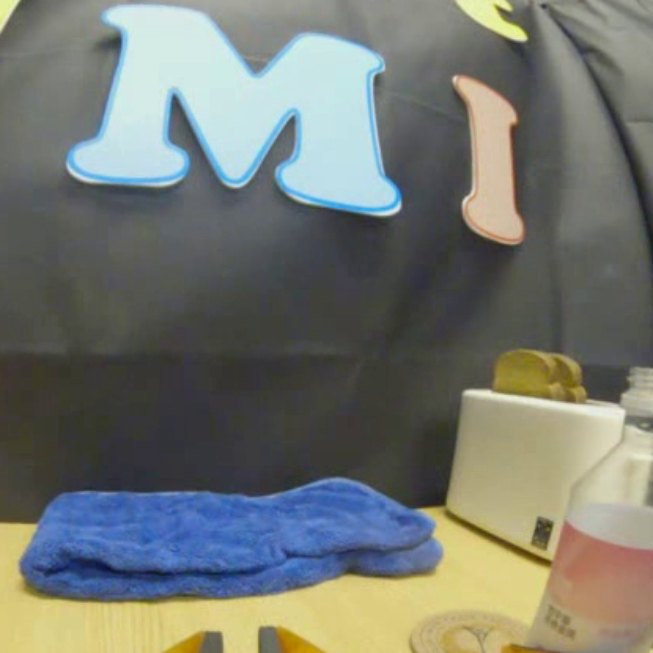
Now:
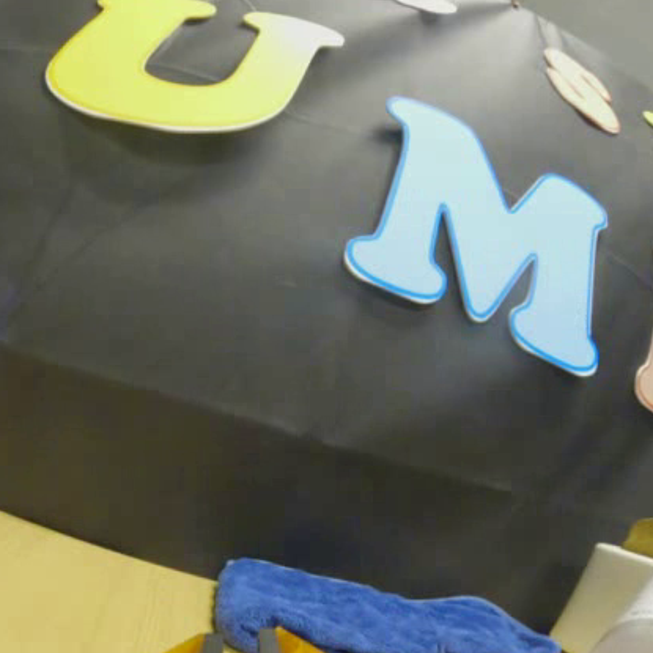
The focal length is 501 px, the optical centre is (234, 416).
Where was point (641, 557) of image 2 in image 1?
[520, 398]
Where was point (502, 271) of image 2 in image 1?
[256, 133]
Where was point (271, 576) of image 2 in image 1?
[89, 506]
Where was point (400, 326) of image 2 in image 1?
[149, 216]
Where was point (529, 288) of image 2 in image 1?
[293, 143]
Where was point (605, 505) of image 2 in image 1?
[468, 347]
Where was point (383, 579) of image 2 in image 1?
[223, 482]
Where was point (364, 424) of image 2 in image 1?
[136, 326]
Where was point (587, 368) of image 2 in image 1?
[391, 207]
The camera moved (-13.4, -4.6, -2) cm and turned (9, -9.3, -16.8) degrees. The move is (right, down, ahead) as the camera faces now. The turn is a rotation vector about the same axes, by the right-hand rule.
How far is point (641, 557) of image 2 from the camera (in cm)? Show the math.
Match in image 1: (520, 398)
Lens distortion: too large to triangulate
Estimated depth ≈ 42.2 cm
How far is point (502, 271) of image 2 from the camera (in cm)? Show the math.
Match in image 1: (256, 133)
Lens distortion: too large to triangulate
Estimated depth ≈ 53.4 cm
